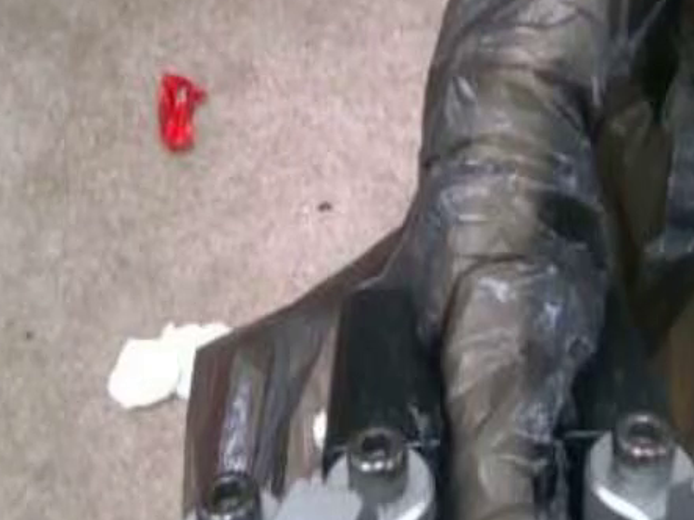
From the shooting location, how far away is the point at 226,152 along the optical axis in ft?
2.45

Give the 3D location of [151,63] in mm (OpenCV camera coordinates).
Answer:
(-196, -149, 795)

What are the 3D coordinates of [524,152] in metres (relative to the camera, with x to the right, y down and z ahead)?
(0.033, -0.015, 0.143)

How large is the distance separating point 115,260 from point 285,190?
16.0 centimetres

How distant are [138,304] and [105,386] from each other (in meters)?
0.06

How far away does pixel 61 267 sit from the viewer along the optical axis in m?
0.66

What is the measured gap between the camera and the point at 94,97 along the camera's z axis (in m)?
0.76

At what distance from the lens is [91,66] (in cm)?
78.3

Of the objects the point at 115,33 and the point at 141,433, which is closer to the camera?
the point at 141,433

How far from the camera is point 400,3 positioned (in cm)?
88.9

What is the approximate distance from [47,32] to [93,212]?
195 mm

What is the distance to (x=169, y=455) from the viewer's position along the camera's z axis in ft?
1.93

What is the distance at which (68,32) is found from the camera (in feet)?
2.65

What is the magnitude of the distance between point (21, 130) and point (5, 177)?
0.04 m

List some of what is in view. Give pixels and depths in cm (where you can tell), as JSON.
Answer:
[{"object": "white tissue wad", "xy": [160, 367], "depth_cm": 61.3}, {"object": "dark bag liner", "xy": [654, 193]}]

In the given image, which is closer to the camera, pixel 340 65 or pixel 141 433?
pixel 141 433

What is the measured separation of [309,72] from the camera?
0.82 m
